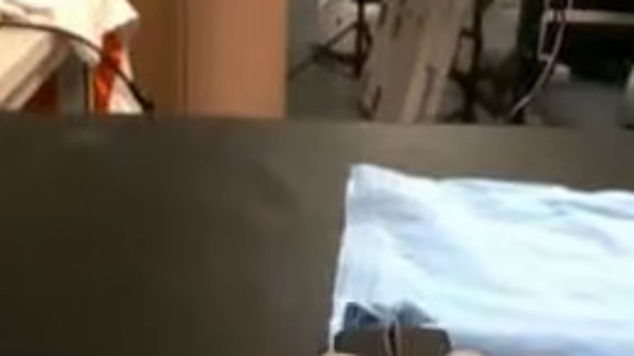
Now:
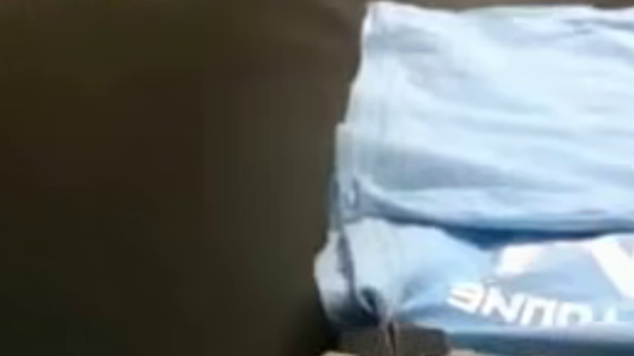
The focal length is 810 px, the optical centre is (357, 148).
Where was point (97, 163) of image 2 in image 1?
out of view
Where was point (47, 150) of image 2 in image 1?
out of view
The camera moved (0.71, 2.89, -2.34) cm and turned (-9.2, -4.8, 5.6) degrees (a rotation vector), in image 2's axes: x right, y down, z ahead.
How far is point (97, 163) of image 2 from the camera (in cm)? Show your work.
In image 1: out of view, so can't triangulate
Estimated depth ≈ 37.1 cm
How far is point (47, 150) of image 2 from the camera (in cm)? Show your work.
In image 1: out of view, so can't triangulate
Estimated depth ≈ 38.6 cm
